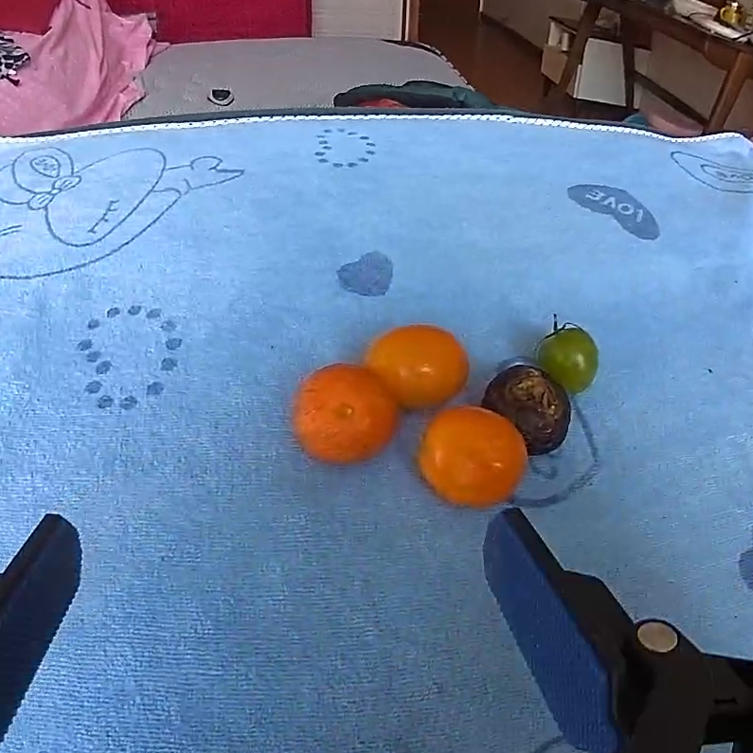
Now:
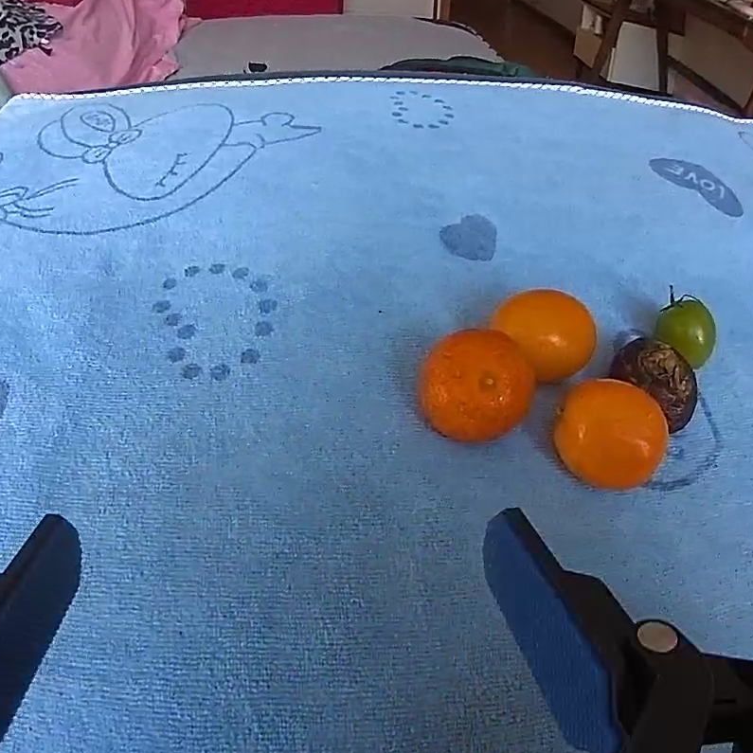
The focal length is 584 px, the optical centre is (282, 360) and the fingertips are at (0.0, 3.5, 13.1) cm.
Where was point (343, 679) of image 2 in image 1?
[211, 663]
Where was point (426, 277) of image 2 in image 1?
[318, 314]
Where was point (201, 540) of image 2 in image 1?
[102, 545]
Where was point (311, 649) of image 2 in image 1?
[186, 637]
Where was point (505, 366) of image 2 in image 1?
[361, 397]
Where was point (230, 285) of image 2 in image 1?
[144, 325]
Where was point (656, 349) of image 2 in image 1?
[527, 376]
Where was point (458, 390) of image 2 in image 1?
[319, 419]
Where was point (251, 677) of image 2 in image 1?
[136, 658]
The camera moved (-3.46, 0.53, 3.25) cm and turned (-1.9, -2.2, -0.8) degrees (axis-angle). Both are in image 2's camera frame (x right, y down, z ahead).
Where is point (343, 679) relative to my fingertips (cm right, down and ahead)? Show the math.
Same point in image 1: (211, 663)
Lens distortion: too large to triangulate
Depth ≈ 14.4 cm
Right of the camera ≈ 1.7 cm
Down from the camera ≈ 8.8 cm
Offset = (right, down, depth) − fingertips = (1.7, 8.8, 14.4) − (0.0, 3.5, 13.1) = (1.7, 5.3, 1.3) cm
Between the fingers? no
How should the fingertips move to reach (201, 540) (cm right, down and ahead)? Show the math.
Same point in image 1: (102, 545)
Lens distortion: too large to triangulate
Depth ≈ 17.3 cm
Right of the camera ≈ -2.5 cm
Down from the camera ≈ 5.5 cm
Offset = (right, down, depth) − fingertips = (-2.5, 5.5, 17.3) − (0.0, 3.5, 13.1) = (-2.5, 2.0, 4.2) cm
Between the fingers? no
